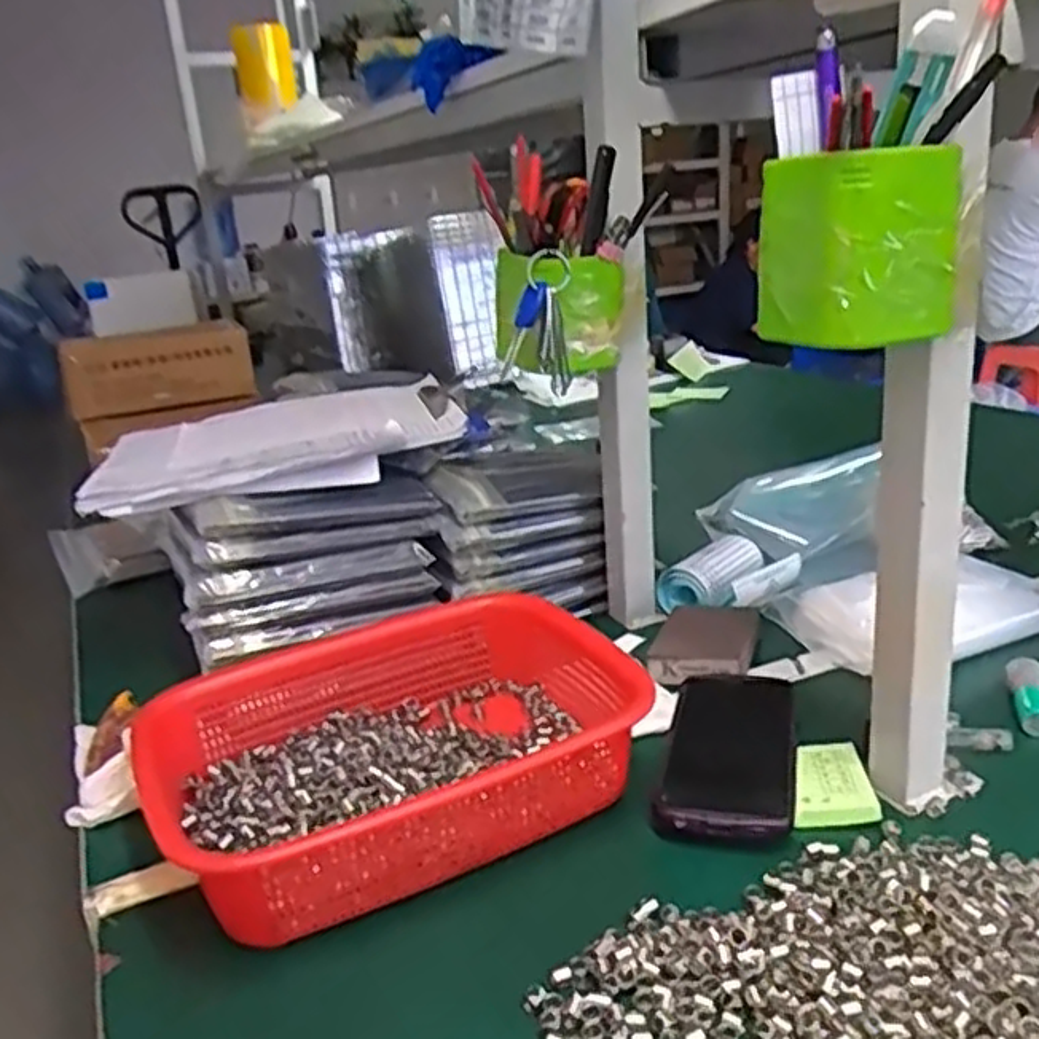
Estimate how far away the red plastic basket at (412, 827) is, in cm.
59.6
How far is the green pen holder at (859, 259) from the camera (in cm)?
42.9
